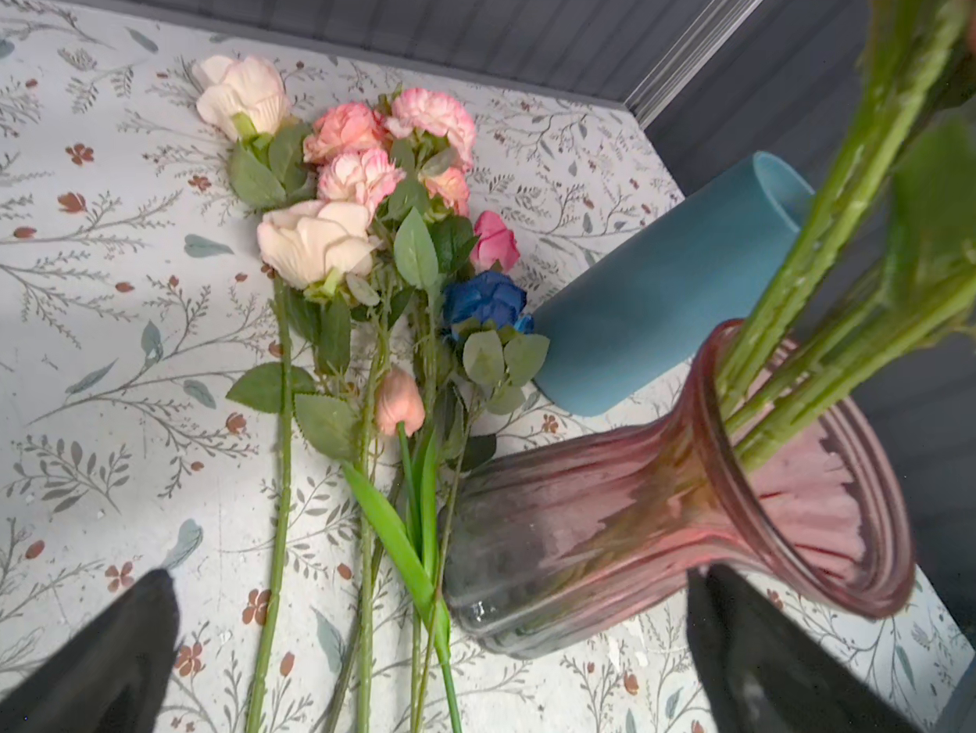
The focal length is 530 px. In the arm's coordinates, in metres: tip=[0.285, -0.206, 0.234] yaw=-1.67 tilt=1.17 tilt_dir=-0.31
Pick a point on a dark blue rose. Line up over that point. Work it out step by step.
Dark blue rose: at (484, 300)
Where the gripper would land: (232, 677)
Error right in the picture ≈ 0.114 m
Error up in the picture ≈ 0.203 m
Picture right, in the arm's axes = (cos(yaw), sin(yaw)) = (cos(-1.67), sin(-1.67)) = (-0.099, -0.995)
Picture up, in the arm's axes = (-sin(yaw), cos(yaw)) = (0.995, -0.099)
Move = error right × picture right + error up × picture up = 0.114 × (-0.099, -0.995) + 0.203 × (0.995, -0.099) = (0.191, -0.134) m
New position = tip + move = (0.285, -0.206) + (0.191, -0.134) = (0.476, -0.340) m
Distance to move = √(0.191² + (-0.134)²) = 0.233 m
Lined up to begin with (within 0.02 m)? 0.233 ≥ 0.02, so no
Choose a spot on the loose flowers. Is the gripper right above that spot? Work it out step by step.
Loose flowers: at (359, 214)
Where the gripper would land: (232, 677)
Error right in the picture ≈ 0.019 m
Error up in the picture ≈ 0.238 m
Picture right, in the arm's axes = (cos(yaw), sin(yaw)) = (cos(-1.67), sin(-1.67)) = (-0.099, -0.995)
Picture up, in the arm's axes = (-sin(yaw), cos(yaw)) = (0.995, -0.099)
Move = error right × picture right + error up × picture up = 0.019 × (-0.099, -0.995) + 0.238 × (0.995, -0.099) = (0.235, -0.042) m
New position = tip + move = (0.285, -0.206) + (0.235, -0.042) = (0.520, -0.248) m
Distance to move = √(0.235² + (-0.042)²) = 0.239 m
Lined up (within 0.02 m)? 0.239 ≥ 0.02, so no
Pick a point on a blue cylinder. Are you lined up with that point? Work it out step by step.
Blue cylinder: at (659, 296)
Where the gripper would land: (232, 677)
Error right in the picture ≈ 0.199 m
Error up in the picture ≈ 0.186 m
Picture right, in the arm's axes = (cos(yaw), sin(yaw)) = (cos(-1.67), sin(-1.67)) = (-0.099, -0.995)
Picture up, in the arm's axes = (-sin(yaw), cos(yaw)) = (0.995, -0.099)
Move = error right × picture right + error up × picture up = 0.199 × (-0.099, -0.995) + 0.186 × (0.995, -0.099) = (0.165, -0.216) m
New position = tip + move = (0.285, -0.206) + (0.165, -0.216) = (0.450, -0.422) m
Distance to move = √(0.165² + (-0.216)²) = 0.272 m
Lined up (within 0.02 m)? 0.272 ≥ 0.02, so no
